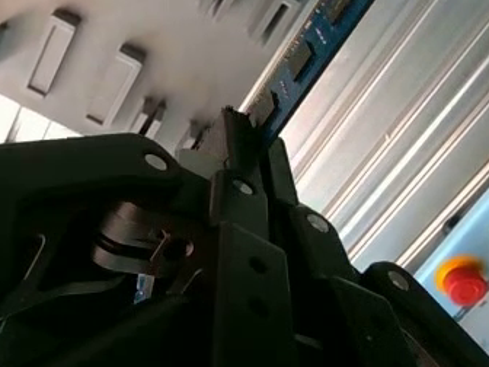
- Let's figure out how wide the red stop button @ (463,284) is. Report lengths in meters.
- About 0.028 m
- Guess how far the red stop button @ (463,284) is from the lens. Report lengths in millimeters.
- About 417 mm
